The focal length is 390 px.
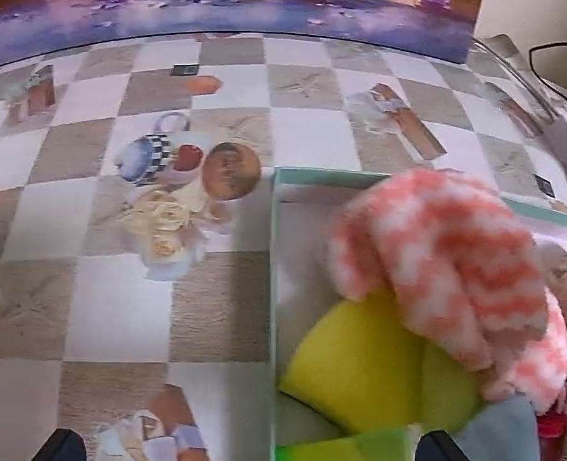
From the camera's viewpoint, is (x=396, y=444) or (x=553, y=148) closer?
(x=396, y=444)

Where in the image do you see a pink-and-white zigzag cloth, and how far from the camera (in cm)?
(440, 266), 16.0 cm

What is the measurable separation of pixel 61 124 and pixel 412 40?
37.1 cm

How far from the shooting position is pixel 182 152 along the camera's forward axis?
26.9 centimetres

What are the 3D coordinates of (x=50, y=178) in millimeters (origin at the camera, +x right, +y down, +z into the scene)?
(-168, -47, 250)

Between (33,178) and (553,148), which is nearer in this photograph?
(33,178)

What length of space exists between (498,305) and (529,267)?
0.024 meters

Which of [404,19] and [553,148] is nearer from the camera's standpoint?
[553,148]

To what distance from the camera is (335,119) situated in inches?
11.89

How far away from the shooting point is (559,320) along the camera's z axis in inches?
7.01

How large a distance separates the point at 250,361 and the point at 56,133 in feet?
0.804

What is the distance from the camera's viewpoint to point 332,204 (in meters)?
0.248

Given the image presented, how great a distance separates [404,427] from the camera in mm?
123

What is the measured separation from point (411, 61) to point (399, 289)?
0.329 meters

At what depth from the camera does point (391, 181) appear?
17.6 centimetres

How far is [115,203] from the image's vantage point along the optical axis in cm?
24.0

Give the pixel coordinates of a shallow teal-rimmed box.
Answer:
[273, 367]

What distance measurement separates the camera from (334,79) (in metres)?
0.337

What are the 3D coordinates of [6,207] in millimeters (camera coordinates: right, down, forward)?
(-200, -28, 234)
